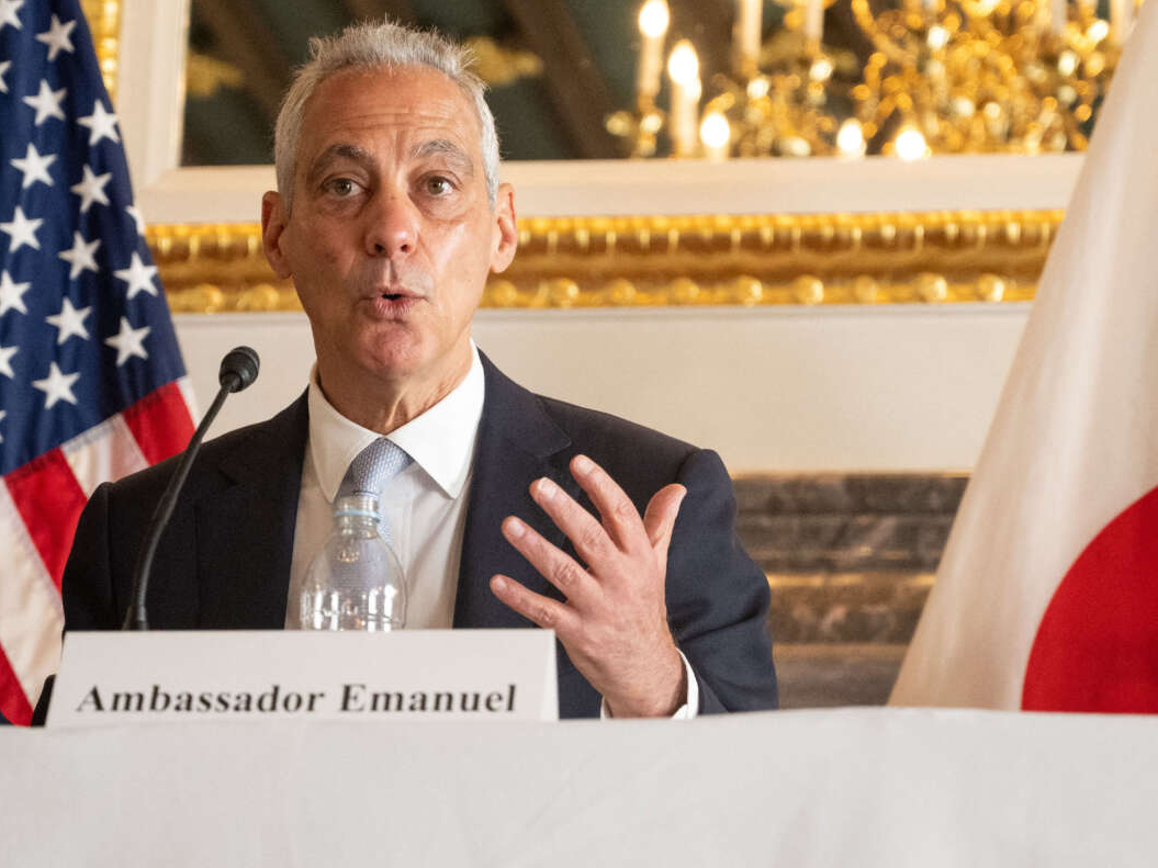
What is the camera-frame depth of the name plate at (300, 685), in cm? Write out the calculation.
Edges: (55, 682), (558, 675)
Real size across the line of sight ≈ 26.1 cm
Size in pixels = √((558 - 55)² + (682 - 675)²) = 503 px
Focal length ≈ 5440 px
Depth = focal length × real size / size in pixels = 5440 × 26.1 / 503 = 282.3 cm
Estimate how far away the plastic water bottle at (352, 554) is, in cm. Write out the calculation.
Edges: (353, 495), (353, 631)
Real size across the line of sight ≈ 7.6 cm
Size in pixels = 631 - 495 = 136 px
Depth = focal length × real size / size in pixels = 5440 × 7.6 / 136 = 304.0 cm
